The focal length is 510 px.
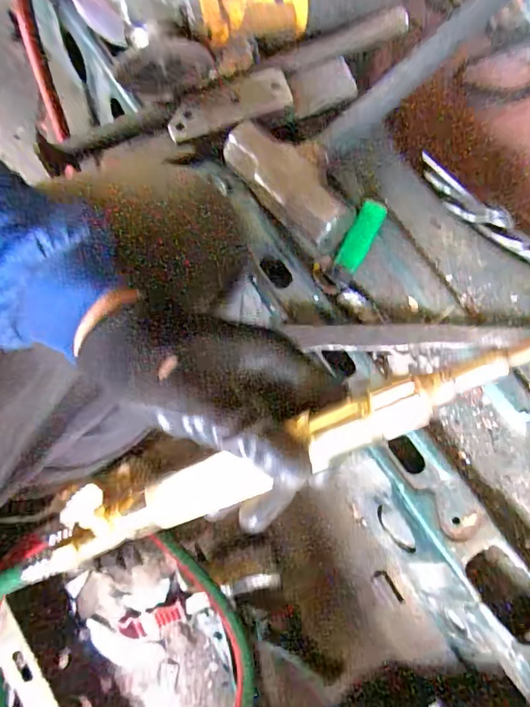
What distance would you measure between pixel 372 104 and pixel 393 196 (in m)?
0.08

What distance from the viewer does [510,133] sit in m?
0.62

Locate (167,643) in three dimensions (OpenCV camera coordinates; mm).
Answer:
(-119, 371, 649)

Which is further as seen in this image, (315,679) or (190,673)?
(190,673)

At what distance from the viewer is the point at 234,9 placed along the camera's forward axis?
1.507ft

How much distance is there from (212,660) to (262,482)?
491 millimetres

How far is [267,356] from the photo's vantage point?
0.877ft

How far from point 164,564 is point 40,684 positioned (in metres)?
0.19

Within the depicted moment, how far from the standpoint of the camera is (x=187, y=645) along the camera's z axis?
2.115ft

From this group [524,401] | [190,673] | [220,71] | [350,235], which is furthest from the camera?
[190,673]

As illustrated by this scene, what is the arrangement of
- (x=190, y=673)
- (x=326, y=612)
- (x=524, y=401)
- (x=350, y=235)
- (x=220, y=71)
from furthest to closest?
(x=190, y=673) → (x=326, y=612) → (x=220, y=71) → (x=350, y=235) → (x=524, y=401)

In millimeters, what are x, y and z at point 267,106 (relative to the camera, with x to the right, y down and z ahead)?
(6, -223, 472)

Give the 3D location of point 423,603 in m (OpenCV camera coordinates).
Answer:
(0.151, 0.235, 0.456)

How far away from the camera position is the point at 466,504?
15.39 inches

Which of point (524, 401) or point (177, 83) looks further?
point (177, 83)

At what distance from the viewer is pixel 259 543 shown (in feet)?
1.94

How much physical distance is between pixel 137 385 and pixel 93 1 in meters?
0.47

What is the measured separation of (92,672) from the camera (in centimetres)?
65.9

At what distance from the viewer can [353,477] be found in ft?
1.56

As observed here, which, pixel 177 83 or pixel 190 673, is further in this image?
pixel 190 673

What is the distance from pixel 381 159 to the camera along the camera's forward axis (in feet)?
1.58

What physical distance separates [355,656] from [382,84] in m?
0.57

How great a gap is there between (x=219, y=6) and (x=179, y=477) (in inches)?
15.95
